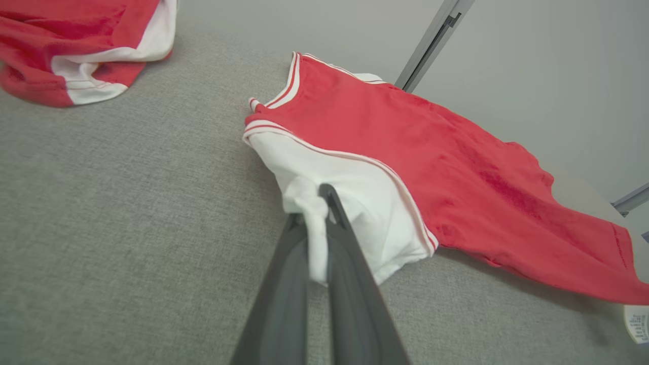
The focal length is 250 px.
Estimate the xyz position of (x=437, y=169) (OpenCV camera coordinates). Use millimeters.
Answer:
(121, -8, 262)

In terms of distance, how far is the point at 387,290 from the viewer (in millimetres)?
172

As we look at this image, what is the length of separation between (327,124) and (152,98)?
0.157 m

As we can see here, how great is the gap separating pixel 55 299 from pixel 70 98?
5.76 inches

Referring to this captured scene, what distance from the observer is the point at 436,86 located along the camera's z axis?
0.718 metres

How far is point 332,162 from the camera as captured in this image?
0.145 meters

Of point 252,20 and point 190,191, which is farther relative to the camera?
point 252,20

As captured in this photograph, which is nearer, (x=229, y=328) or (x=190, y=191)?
(x=229, y=328)

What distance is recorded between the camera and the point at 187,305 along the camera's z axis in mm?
129

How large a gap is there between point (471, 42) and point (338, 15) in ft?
1.161

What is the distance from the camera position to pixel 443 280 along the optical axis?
7.61 inches

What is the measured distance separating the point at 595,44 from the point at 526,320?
2.698 feet

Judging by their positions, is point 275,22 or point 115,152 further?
point 275,22

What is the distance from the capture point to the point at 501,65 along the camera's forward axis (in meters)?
0.661

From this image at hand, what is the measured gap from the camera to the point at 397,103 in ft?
1.097

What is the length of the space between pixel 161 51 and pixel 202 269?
21.9cm

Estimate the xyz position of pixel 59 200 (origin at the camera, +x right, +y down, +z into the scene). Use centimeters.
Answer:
(-15.4, 1.3, 13.7)

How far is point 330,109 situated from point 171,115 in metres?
0.149

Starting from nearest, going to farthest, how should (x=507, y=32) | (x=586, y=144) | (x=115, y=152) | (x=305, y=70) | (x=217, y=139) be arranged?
(x=115, y=152), (x=217, y=139), (x=305, y=70), (x=507, y=32), (x=586, y=144)

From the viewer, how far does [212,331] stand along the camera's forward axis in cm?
12.6

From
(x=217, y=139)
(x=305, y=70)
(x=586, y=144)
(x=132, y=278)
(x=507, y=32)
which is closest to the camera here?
(x=132, y=278)

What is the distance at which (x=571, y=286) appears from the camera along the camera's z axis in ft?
0.683

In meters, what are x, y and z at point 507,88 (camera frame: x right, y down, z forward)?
(0.536, -0.259, 0.702)
